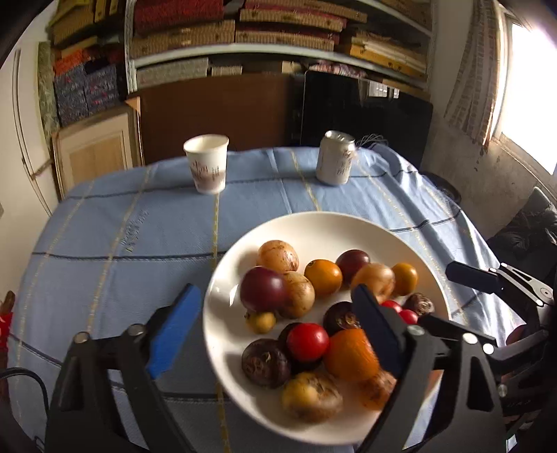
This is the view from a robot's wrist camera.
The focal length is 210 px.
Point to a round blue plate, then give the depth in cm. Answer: I'd need a view that shows the round blue plate, and this one doesn't.
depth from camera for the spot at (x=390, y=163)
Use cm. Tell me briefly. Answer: 47.5 centimetres, roughly.
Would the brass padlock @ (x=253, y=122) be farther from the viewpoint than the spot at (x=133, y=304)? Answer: This photo doesn't show any brass padlock.
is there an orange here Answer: Yep
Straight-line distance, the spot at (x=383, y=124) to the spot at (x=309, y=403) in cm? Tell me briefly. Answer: Approximately 137.9 centimetres.
